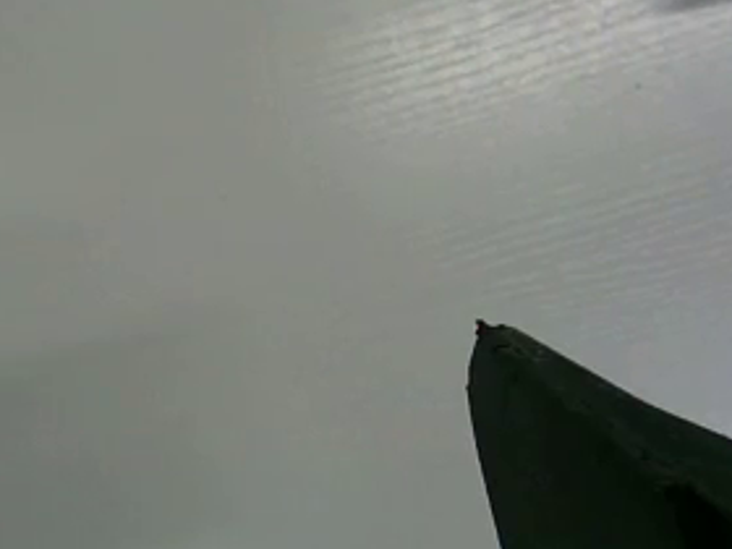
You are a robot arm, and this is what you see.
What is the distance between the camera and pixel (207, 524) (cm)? 37.4 cm.
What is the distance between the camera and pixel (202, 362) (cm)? 36.7 cm.
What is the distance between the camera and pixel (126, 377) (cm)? 36.4 cm.
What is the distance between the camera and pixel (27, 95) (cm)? 34.8 cm.
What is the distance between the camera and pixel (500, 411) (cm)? 13.9 cm.
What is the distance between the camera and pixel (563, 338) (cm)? 38.3 cm.
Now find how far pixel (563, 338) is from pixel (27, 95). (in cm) 21.1 cm.
